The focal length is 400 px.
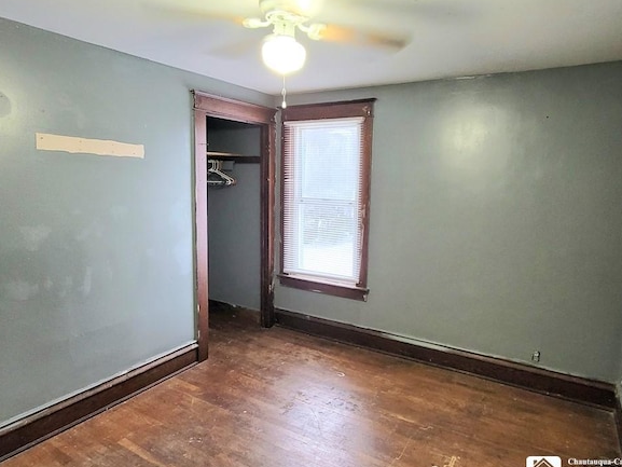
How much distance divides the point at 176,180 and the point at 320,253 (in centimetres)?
158

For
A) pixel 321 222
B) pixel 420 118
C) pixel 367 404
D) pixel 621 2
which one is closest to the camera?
pixel 621 2

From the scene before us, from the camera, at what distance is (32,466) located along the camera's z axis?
7.30 feet

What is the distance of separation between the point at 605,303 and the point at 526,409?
925 millimetres

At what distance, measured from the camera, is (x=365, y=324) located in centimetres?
384

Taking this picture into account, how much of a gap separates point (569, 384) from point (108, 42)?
12.9ft

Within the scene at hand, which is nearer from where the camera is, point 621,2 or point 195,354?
point 621,2

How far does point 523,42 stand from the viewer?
2.34 metres

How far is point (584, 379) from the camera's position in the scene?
2888 millimetres

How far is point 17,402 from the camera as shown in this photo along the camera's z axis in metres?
2.34

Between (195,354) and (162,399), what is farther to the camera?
(195,354)

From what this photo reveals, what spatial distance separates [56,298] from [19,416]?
2.24 ft

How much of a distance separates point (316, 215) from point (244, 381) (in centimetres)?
170

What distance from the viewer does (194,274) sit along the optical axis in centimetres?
341

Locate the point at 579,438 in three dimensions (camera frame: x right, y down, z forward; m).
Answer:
(1.67, 1.28, 2.48)

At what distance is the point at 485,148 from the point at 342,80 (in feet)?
4.23

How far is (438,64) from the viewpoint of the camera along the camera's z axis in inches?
111

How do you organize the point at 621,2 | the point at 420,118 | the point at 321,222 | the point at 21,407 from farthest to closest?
the point at 321,222, the point at 420,118, the point at 21,407, the point at 621,2

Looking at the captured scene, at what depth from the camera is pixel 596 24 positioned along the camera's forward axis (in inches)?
79.4

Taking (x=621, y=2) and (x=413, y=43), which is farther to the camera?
(x=413, y=43)

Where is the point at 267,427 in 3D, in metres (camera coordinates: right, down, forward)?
(-0.27, 1.24, 2.58)

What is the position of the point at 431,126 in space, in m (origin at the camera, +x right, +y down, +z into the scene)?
(1.01, -0.89, 3.34)

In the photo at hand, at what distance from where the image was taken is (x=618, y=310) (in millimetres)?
2748
